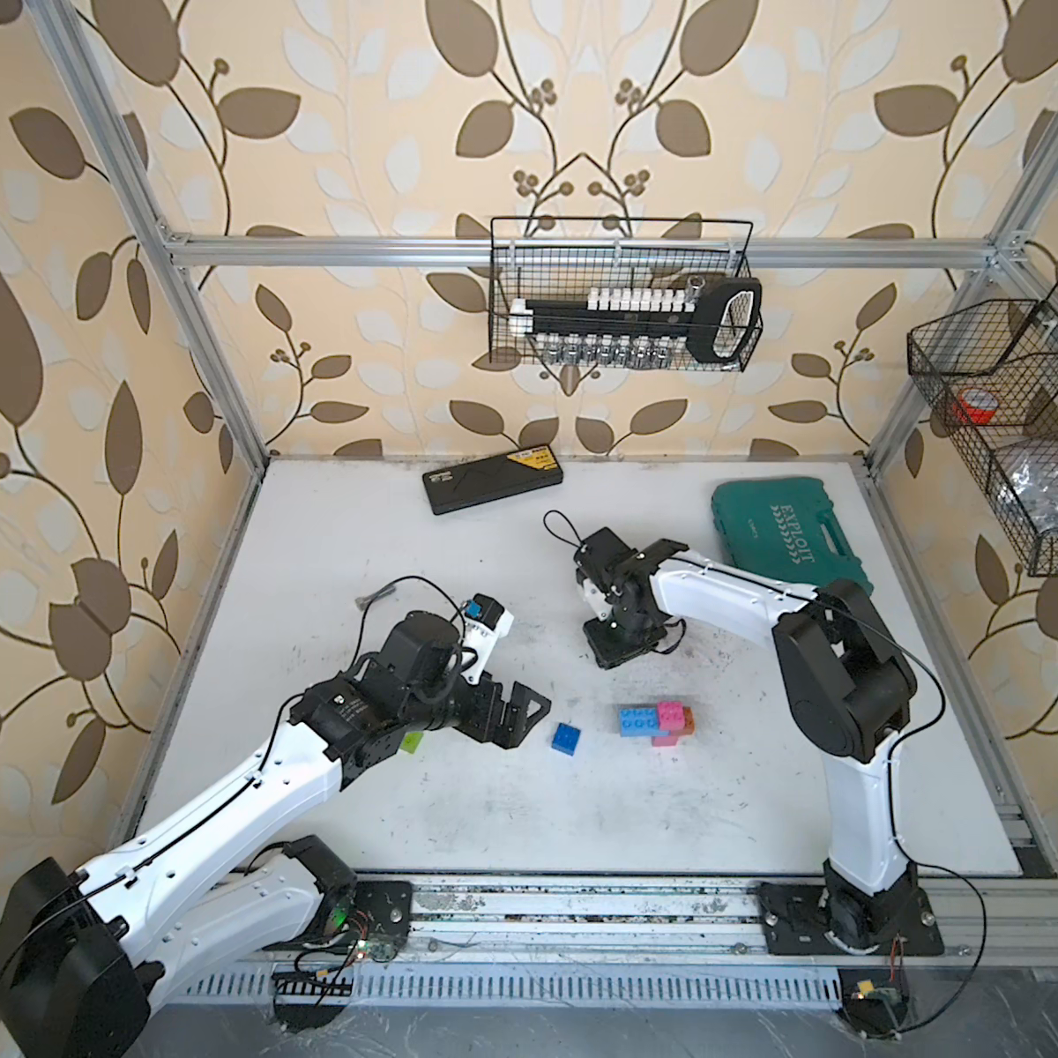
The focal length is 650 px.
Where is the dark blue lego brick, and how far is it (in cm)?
(566, 737), 88.0 cm
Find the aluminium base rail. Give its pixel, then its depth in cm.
(442, 919), 76.8 cm
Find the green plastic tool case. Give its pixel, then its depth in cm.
(790, 528), 105.8 cm
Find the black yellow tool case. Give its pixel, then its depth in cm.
(473, 482), 117.0 cm
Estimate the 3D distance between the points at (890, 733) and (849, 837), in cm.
13.1
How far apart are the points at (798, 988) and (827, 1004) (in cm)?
3.3
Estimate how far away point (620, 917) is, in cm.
76.8
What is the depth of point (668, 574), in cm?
69.1
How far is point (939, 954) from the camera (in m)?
0.731
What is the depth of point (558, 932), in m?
0.747
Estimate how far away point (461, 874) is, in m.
0.800
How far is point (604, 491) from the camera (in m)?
1.175
